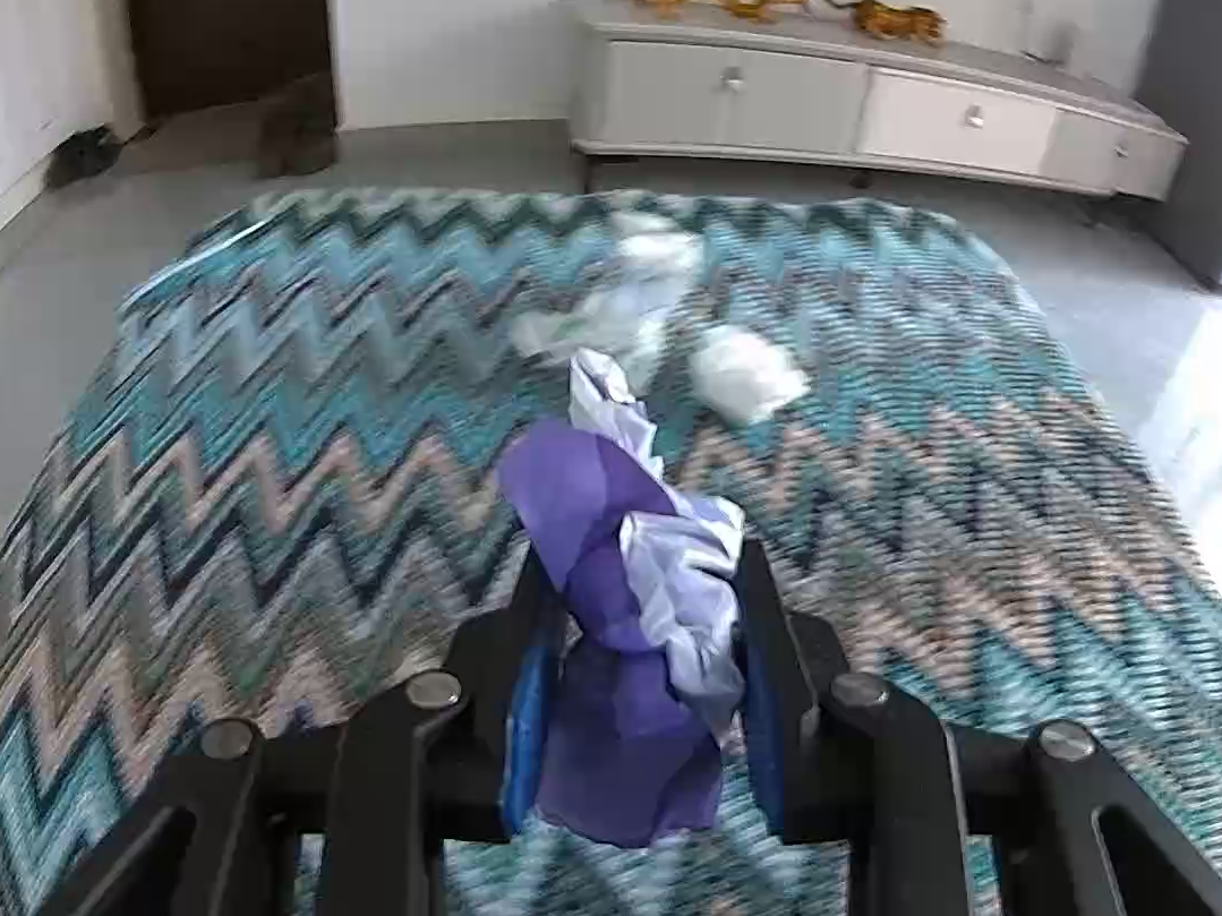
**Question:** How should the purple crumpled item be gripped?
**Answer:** Gently, with a light squeeze.

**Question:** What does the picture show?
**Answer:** A black gripper holds a crumpled purple and silvery item above a zigzag-patterned surface with white crumpled items on it, and a low pale cabinet stands behind.

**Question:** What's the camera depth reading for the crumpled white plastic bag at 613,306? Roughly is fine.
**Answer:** roughly 33 centimetres

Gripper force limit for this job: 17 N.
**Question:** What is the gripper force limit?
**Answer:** 17 N

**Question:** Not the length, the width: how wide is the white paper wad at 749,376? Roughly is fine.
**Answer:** roughly 5 centimetres

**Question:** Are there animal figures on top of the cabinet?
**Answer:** Yes, there are orange animal figures on it.

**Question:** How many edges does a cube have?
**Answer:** A cube has 12 edges.

